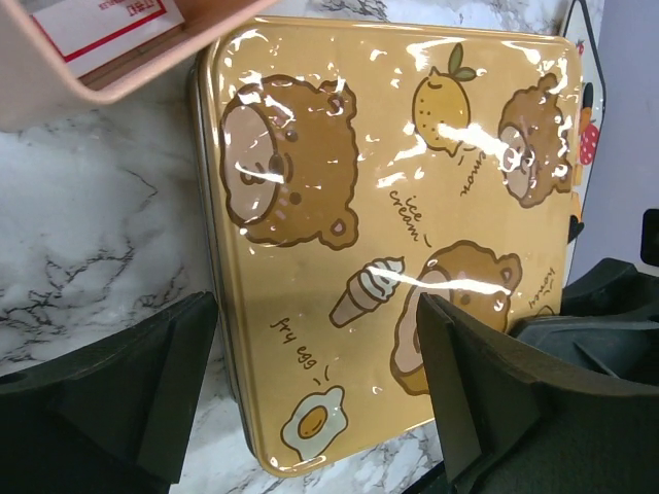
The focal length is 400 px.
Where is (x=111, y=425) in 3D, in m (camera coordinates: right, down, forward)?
(-0.044, 0.035, 0.080)

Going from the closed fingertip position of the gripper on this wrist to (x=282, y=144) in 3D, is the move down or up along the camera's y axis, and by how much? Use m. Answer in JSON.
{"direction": "up", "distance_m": 0.055}

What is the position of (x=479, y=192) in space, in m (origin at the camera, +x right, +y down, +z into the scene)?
(0.066, -0.027, 0.181)

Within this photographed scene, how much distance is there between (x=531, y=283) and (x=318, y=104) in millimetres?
147

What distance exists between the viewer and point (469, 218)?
181mm

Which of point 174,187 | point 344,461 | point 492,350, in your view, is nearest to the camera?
point 492,350

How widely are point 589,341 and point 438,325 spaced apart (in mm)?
144

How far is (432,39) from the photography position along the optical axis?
0.507ft

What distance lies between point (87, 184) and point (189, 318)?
0.07m

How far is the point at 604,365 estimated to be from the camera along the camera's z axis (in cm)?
21.7

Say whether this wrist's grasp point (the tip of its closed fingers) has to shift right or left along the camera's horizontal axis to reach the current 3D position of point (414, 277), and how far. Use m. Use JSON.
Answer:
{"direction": "right", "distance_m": 0.042}

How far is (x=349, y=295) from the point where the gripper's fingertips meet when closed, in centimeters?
1.8

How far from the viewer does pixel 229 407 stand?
0.21 meters

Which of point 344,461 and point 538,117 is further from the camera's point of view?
point 344,461

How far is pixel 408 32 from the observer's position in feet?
0.49

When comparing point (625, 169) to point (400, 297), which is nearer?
point (400, 297)

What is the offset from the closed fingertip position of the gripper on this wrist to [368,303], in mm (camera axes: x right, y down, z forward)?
(21, 2, 17)

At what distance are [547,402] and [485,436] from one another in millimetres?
30

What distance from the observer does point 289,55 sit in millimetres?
132

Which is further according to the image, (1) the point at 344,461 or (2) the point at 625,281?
(1) the point at 344,461

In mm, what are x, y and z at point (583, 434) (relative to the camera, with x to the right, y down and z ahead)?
(33, 24, 53)

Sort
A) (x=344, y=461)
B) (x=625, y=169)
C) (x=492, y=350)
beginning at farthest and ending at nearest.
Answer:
1. (x=625, y=169)
2. (x=344, y=461)
3. (x=492, y=350)

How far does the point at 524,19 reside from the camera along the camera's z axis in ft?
1.39

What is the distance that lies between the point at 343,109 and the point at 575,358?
0.18 m

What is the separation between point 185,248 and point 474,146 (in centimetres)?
13.5

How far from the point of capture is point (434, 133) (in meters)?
0.16

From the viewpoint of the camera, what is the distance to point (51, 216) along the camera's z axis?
0.470 ft
